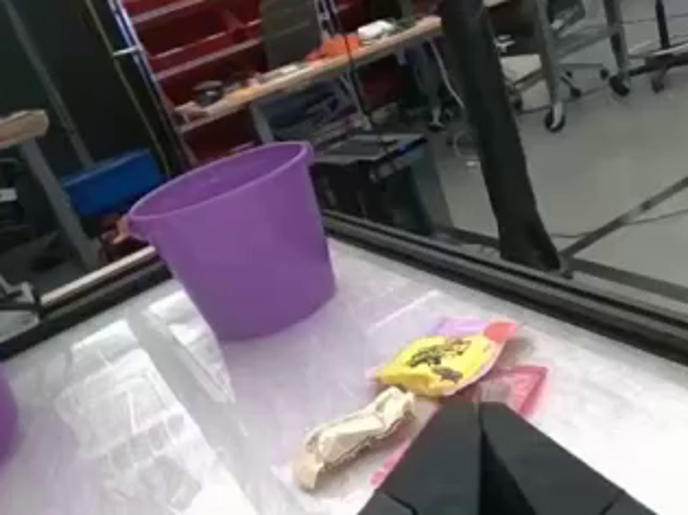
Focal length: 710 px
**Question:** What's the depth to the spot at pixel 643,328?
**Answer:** 0.36 m

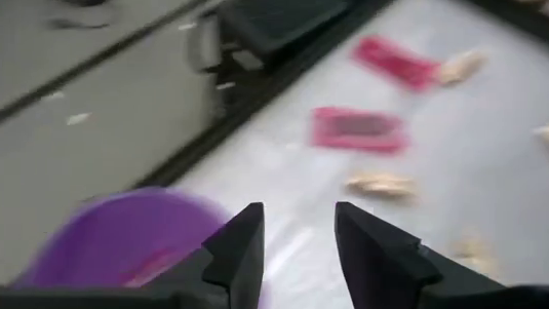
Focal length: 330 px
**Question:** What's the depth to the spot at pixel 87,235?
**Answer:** 0.23 m

